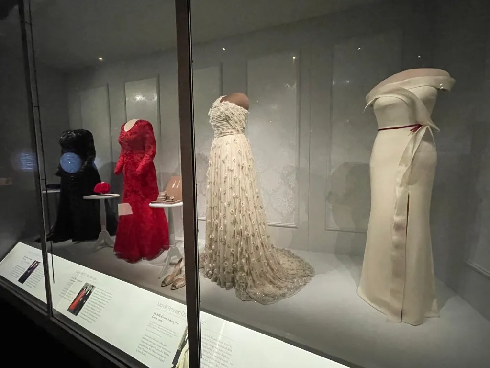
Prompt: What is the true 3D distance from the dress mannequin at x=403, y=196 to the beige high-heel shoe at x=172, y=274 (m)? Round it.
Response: As the crow flies, the dress mannequin at x=403, y=196 to the beige high-heel shoe at x=172, y=274 is 1.5 m.

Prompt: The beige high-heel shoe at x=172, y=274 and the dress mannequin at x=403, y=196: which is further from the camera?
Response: Comparing how far the beige high-heel shoe at x=172, y=274 and the dress mannequin at x=403, y=196 are from the camera, the farther is the beige high-heel shoe.

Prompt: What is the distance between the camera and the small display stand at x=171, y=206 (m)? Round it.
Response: The scene depth at the small display stand at x=171, y=206 is 1.8 m.

